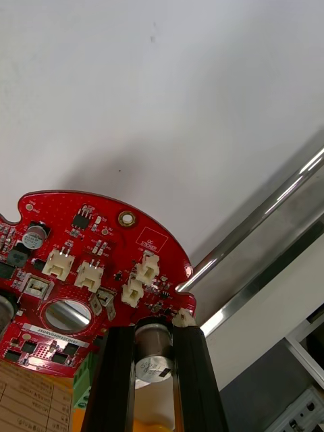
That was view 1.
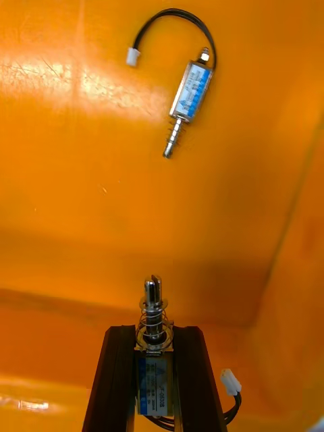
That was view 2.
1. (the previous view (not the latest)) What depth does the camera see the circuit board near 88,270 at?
approximately 3.9in
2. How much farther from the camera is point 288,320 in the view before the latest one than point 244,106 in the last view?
2.1in
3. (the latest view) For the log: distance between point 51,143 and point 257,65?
approximately 5.3in
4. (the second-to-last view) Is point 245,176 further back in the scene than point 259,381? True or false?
false
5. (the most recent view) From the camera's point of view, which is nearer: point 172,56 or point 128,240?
point 172,56
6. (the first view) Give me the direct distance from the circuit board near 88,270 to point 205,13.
approximately 5.3in
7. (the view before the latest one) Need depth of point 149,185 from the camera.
approximately 6.0in
